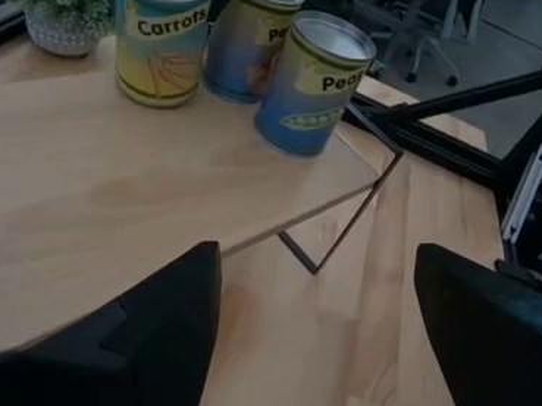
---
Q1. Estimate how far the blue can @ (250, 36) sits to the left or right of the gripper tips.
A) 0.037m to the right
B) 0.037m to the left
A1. B)

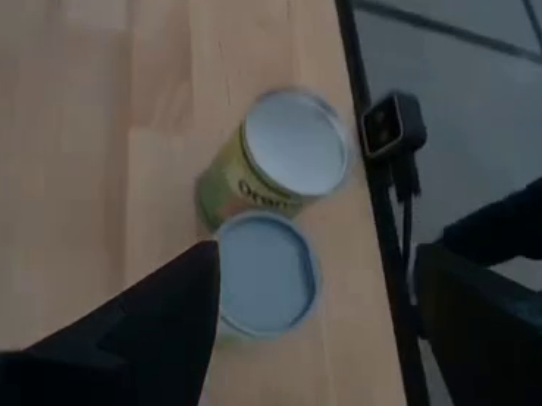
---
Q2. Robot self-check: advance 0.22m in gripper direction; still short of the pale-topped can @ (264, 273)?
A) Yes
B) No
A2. B)

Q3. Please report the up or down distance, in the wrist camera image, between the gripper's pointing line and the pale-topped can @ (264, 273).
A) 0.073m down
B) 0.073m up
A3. A)

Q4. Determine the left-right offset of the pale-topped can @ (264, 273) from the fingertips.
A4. 0.020m to the left.

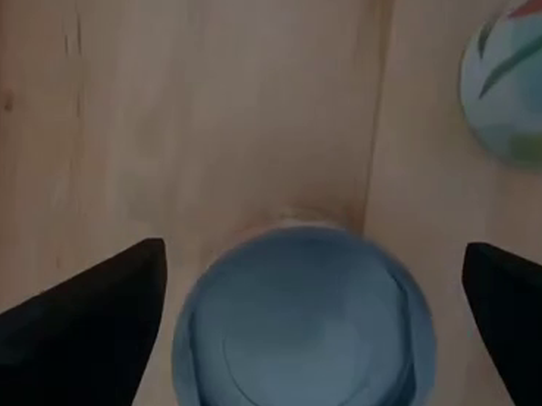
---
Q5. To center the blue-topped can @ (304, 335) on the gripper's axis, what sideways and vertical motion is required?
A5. 0.005m to the left, then 0.015m down.

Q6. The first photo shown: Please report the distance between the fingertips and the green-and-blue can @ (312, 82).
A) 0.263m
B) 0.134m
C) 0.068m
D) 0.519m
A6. A)

